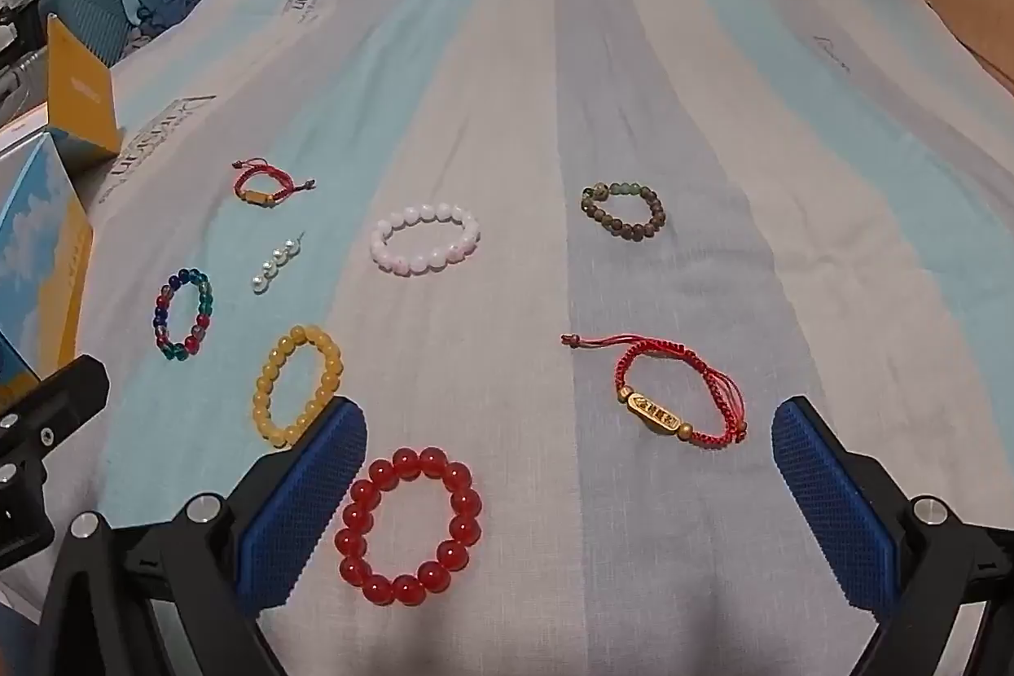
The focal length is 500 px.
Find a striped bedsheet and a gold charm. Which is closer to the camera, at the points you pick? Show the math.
Striped bedsheet: pixel (880, 243), depth ≈ 35.8 cm
Gold charm: pixel (641, 404), depth ≈ 24.9 cm
Compare the depths: 24.9 < 35.8
Closer to the camera: gold charm
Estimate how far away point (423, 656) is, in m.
0.157
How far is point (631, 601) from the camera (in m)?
0.181
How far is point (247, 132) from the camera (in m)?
0.448
